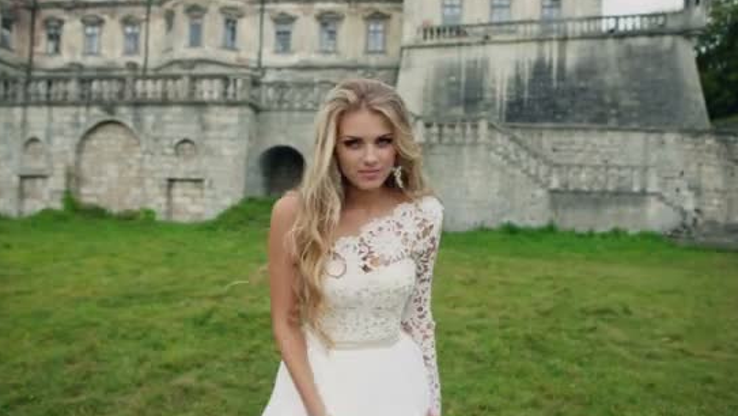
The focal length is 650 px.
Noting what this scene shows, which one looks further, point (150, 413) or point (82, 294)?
point (82, 294)

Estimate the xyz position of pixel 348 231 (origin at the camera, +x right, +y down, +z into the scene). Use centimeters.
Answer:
(-9, 11, 294)

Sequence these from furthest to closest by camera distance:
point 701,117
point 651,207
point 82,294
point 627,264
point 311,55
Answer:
point 311,55 → point 701,117 → point 651,207 → point 627,264 → point 82,294

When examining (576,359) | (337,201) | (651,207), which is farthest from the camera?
(651,207)

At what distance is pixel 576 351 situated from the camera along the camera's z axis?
326 inches

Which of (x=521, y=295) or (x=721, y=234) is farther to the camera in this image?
(x=721, y=234)

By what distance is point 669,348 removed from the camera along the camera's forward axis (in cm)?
859

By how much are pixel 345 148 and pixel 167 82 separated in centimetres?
1955

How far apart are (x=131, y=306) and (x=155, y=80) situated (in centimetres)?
1298

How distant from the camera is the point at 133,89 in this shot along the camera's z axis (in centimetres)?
2118

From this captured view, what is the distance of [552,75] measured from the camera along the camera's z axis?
2989 cm

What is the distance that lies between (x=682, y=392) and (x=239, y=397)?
4717 millimetres

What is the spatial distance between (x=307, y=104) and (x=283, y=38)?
1987 cm

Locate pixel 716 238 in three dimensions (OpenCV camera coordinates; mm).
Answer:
(10452, 918, 19807)

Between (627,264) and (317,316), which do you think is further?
(627,264)

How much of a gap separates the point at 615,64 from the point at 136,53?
91.9 feet

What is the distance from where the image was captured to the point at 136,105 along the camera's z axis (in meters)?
21.0

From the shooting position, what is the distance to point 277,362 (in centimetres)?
765

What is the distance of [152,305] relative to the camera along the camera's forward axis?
987 cm

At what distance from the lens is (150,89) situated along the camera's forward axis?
69.2 feet

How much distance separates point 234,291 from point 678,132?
20.3m

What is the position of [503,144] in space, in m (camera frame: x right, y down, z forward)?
(4.12, -1.94, 20.06)

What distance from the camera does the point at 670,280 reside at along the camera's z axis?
42.7 ft
